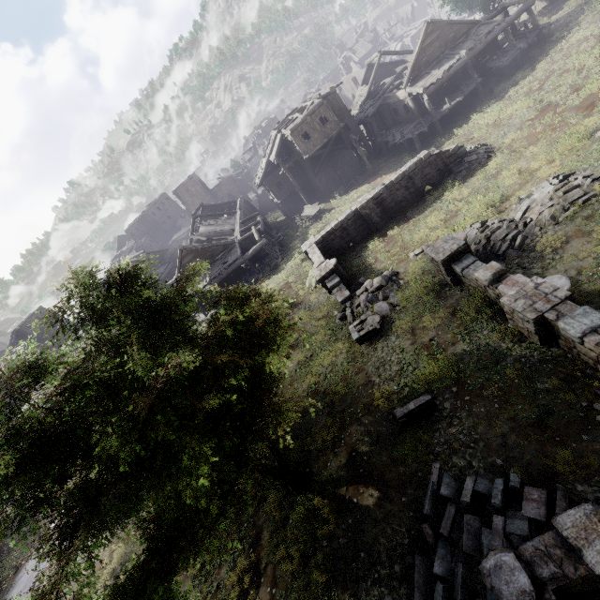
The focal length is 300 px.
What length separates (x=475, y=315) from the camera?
11711 millimetres

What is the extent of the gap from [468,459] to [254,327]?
711 cm

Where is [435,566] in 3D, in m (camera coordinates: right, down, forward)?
(3.03, 5.97, 6.72)

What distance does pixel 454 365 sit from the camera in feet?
35.3

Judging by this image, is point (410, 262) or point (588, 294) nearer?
point (588, 294)

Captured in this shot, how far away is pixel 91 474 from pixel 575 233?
17.2m

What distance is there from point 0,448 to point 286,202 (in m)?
38.6

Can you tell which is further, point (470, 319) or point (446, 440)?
point (470, 319)

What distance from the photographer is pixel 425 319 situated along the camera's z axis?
512 inches

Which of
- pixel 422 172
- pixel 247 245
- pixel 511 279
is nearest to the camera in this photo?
pixel 511 279

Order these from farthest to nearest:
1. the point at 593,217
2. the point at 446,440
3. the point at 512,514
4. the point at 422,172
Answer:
the point at 422,172, the point at 593,217, the point at 446,440, the point at 512,514

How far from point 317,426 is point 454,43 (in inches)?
1396

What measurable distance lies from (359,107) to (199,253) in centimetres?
2781

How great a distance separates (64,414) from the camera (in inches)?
228

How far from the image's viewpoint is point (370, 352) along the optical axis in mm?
13562

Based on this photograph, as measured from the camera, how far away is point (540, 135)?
1731 cm

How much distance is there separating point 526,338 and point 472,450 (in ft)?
13.8

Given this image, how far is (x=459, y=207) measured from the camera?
18.0 metres

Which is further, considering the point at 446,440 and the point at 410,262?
the point at 410,262

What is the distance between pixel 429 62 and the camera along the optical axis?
28016mm

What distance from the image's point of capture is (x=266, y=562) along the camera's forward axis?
9727mm

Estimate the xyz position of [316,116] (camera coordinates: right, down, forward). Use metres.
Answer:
(1.66, -18.56, 30.38)

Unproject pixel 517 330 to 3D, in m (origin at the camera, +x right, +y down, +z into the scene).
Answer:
(7.39, 1.04, 10.21)
